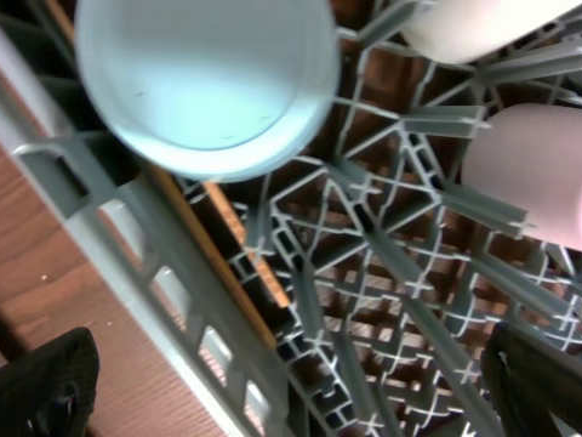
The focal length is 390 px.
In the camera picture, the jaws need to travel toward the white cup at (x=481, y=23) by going up.
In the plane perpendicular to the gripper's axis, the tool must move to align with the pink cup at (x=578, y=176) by twelve centimetres right and two centimetres up.
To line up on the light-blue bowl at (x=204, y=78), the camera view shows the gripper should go up.
